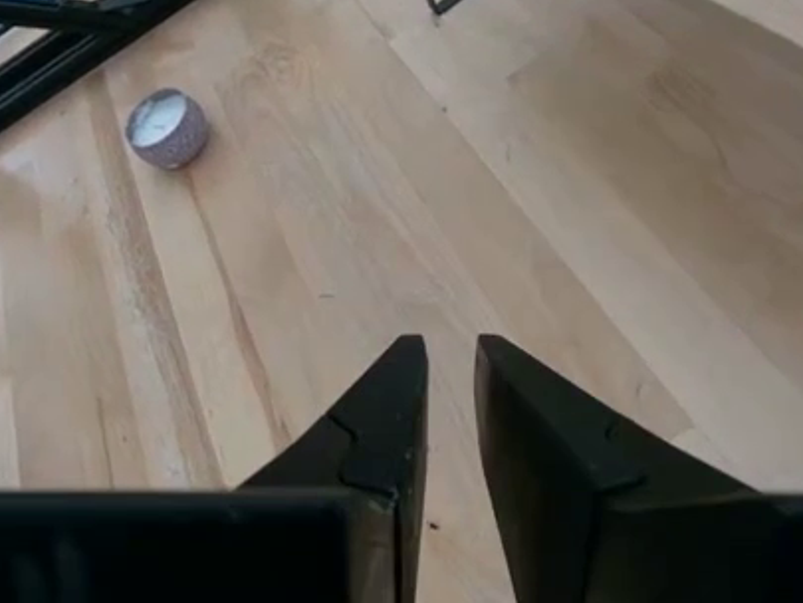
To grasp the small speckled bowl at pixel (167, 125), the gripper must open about 6.0 cm.
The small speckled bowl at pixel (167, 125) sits 49.4 cm from the camera.
